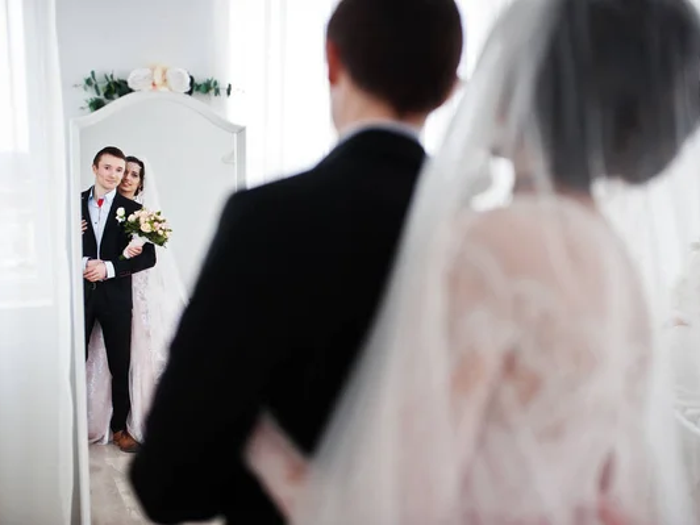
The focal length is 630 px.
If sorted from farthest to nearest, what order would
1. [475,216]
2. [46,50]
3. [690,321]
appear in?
[46,50]
[690,321]
[475,216]

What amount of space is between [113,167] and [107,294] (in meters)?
0.33

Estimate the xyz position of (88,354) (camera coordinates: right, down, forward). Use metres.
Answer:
(-0.69, 0.24, 1.67)

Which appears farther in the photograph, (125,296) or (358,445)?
(125,296)

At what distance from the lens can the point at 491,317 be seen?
54 cm

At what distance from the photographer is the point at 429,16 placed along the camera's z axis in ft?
1.95

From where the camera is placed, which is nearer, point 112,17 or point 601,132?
point 601,132

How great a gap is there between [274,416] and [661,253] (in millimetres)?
480

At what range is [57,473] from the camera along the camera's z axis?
5.42 feet

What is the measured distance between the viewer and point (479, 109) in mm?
617

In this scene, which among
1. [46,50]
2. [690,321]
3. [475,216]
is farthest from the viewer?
[46,50]

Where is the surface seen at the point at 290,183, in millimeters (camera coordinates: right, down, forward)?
(-54, -71, 567)

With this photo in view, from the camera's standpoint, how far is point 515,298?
0.54 meters

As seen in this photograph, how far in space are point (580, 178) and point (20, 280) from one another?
1.45m

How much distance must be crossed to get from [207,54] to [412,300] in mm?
1430

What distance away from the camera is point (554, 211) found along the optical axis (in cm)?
56

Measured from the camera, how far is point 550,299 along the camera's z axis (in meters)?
0.55

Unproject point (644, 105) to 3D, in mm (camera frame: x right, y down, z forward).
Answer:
(282, -150, 608)

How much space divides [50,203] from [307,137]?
0.68m

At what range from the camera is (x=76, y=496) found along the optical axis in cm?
172

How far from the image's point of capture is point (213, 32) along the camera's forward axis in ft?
5.74

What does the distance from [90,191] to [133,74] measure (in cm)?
33
